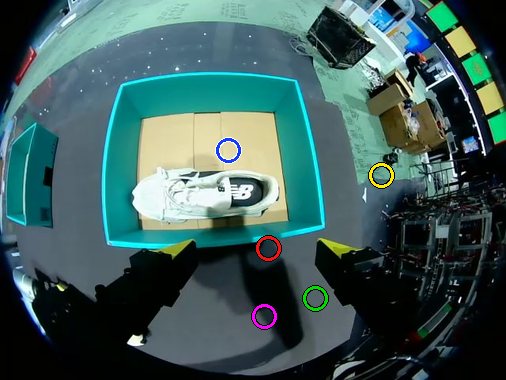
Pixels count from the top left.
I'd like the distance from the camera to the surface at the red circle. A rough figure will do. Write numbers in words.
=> Thirty-eight centimetres.
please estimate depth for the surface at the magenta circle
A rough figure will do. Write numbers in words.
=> Thirty-four centimetres.
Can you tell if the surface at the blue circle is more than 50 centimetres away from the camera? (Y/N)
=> N.
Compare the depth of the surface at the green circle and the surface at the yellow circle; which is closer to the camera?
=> The surface at the green circle.
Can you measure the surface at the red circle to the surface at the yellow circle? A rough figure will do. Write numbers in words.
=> One hundred ninety centimetres.
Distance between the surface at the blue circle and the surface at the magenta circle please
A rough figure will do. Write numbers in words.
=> Forty-five centimetres.
